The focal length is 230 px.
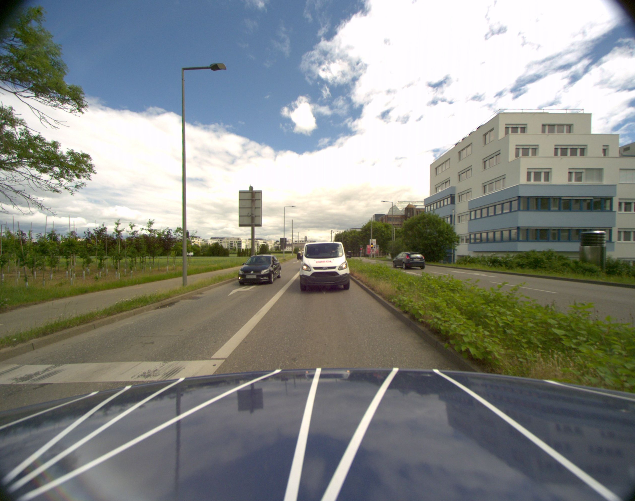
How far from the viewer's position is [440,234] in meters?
24.3

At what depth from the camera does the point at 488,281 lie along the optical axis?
11.8m

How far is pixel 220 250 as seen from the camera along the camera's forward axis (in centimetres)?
7977

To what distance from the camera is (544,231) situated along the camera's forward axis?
1196 inches

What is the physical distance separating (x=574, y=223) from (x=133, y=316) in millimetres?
41540

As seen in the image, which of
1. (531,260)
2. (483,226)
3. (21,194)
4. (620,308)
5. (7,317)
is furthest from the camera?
(483,226)

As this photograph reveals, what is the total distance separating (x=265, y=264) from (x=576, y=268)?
2224 cm

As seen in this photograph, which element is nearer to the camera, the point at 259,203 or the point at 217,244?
the point at 259,203

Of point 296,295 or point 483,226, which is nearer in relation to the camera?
point 296,295

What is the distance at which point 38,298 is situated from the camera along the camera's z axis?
33.2ft

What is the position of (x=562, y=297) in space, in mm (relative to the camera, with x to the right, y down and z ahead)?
(8348, 1609, 7690)

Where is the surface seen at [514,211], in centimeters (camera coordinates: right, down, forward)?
(2422, -476, 2800)

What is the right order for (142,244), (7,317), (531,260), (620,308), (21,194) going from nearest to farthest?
1. (620,308)
2. (7,317)
3. (21,194)
4. (531,260)
5. (142,244)

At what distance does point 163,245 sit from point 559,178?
47360mm

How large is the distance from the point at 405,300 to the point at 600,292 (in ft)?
28.3

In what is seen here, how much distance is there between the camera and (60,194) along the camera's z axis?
30.4 feet

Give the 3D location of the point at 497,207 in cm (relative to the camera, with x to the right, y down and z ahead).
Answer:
(2426, -573, 3078)

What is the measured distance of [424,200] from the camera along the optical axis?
167 feet

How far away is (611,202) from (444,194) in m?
20.0

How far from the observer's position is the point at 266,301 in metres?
7.75

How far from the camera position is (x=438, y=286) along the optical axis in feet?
22.3

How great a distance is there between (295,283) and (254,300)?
412cm

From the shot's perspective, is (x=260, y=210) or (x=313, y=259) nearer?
(x=313, y=259)
